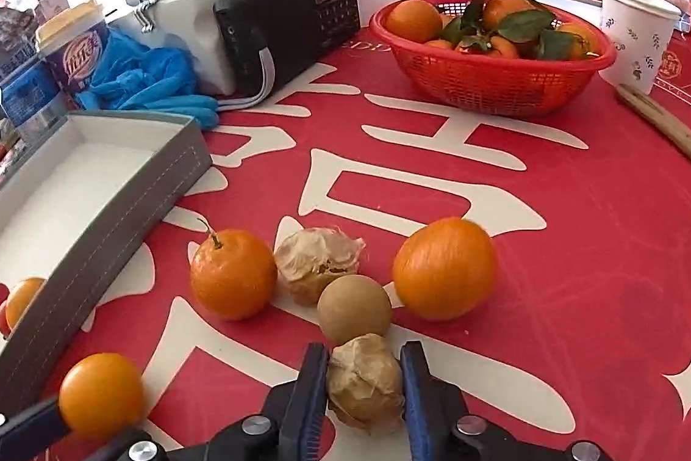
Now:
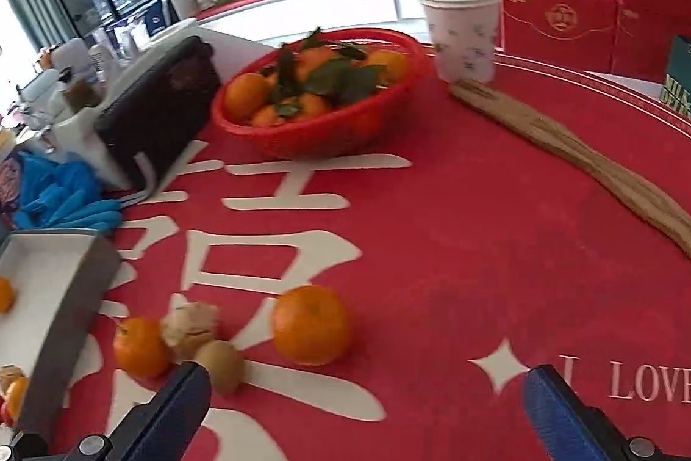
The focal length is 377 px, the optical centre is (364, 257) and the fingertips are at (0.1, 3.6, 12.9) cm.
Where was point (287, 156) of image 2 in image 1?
[453, 99]
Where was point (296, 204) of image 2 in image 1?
[462, 152]
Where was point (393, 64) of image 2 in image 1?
[589, 39]
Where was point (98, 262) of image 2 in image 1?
[182, 157]
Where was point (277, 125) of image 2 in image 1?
[466, 53]
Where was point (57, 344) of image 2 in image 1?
[100, 244]
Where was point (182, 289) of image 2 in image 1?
[297, 212]
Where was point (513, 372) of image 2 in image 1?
out of view
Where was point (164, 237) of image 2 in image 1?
[276, 150]
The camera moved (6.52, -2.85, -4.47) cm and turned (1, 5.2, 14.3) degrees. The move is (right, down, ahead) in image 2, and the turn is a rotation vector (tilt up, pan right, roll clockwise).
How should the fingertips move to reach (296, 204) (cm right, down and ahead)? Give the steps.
Match in image 1: (462, 152)
Lens distortion: small
Without the rotation = (462, 152) rotated by (-1, -5.2, -14.3) degrees = (399, 144)
Disparity in x = 399 - 296 = 103 px
Pixels from centre = 399 - 364 = 35 px
Depth = (focal length · move right - pixels from centre · move ahead) / disparity = (377 · 6.52 - 35 · (-4.47)) / 103 = (2458.04 - (-156.45)) / 103 = 2614.49 / 103 = 25.4 cm
Right of the camera = (x - centre x) · depth / focal length = (296 - 364) · 25.4 / 377 = -4.6 cm
Down from the camera = (y - centre y) · depth / focal length = (204 - 257) · 25.4 / 377 = -3.6 cm
From the fingertips = (right, down, depth) - fingertips = (-4.6, -3.6, 25.4) - (0.1, 3.6, 12.9) = (-4.7, -7.2, 12.5) cm
Is that point where the fingertips would close? no
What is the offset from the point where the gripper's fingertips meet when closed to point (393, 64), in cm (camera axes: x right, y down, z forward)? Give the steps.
Match in image 1: (589, 39)
Lens distortion: too large to triangulate
Depth by eye ≈ 23.2 cm
Right of the camera ≈ 2.0 cm
Down from the camera ≈ -13.1 cm
From the fingertips = (right, down, depth) - fingertips = (2.0, -13.1, 23.2) - (0.1, 3.6, 12.9) = (1.9, -16.7, 10.3) cm
Is that point where the fingertips would close? no
